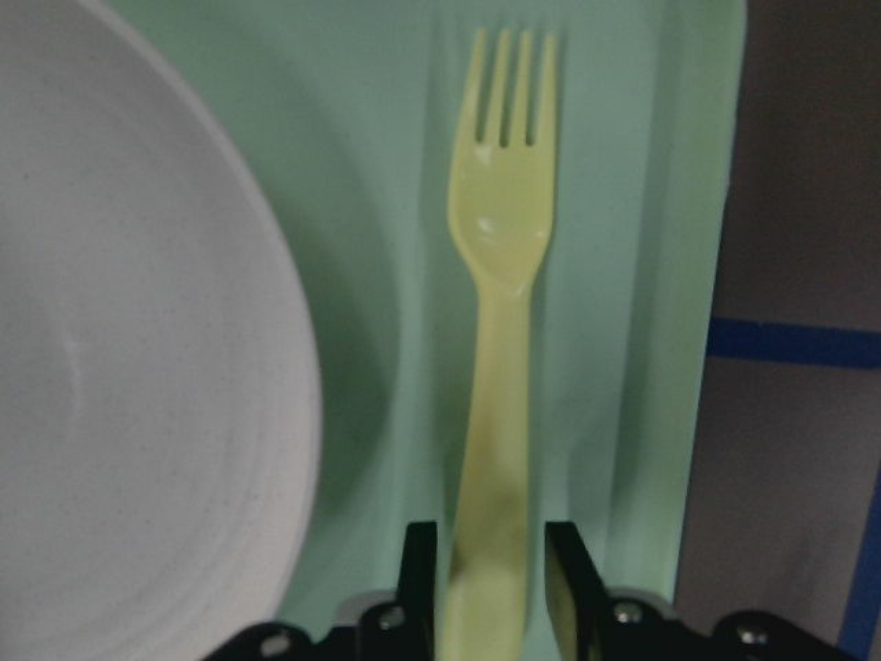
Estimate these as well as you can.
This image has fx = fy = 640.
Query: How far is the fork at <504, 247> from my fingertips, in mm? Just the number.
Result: 79
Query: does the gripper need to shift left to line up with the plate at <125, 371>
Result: yes
